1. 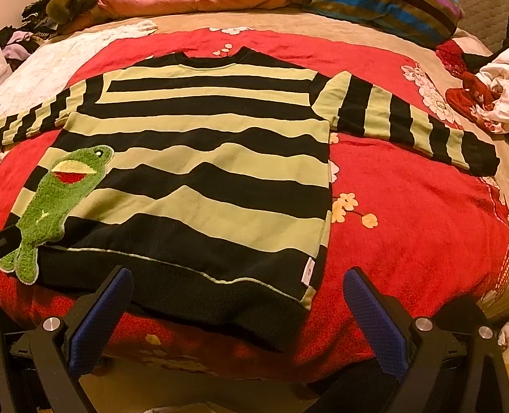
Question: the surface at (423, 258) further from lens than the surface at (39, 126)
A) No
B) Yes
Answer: A)

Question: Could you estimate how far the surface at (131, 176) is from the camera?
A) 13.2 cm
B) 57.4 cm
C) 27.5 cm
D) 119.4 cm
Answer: C)

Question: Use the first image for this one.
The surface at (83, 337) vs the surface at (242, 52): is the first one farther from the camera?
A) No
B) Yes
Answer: A)

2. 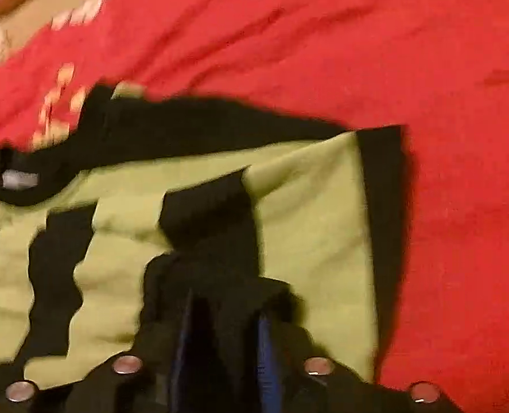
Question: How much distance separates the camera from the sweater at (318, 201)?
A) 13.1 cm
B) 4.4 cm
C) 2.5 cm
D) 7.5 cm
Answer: A)

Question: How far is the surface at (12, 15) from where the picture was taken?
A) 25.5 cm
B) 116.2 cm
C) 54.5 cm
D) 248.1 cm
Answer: C)

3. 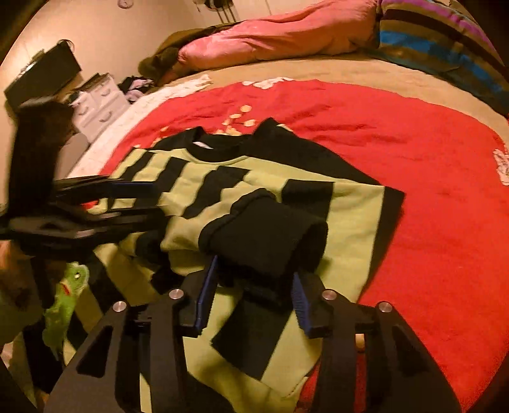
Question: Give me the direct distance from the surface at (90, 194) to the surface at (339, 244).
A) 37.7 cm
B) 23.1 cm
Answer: B)

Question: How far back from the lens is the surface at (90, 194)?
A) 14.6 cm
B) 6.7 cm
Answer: A)

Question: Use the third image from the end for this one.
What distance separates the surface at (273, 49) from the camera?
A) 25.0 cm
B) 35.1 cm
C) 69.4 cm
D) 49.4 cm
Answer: D)

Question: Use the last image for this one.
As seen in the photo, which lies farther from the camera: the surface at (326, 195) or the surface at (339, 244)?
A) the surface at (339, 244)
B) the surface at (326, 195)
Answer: B)

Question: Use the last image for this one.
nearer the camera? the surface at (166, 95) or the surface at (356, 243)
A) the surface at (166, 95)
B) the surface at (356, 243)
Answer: B)

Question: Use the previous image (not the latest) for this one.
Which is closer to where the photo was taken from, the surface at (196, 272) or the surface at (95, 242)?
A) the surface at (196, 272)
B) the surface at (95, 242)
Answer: A)

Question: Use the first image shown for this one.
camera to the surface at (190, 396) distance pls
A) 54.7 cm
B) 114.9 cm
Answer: A)

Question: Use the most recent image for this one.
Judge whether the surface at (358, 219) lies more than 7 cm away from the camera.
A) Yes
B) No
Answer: A)

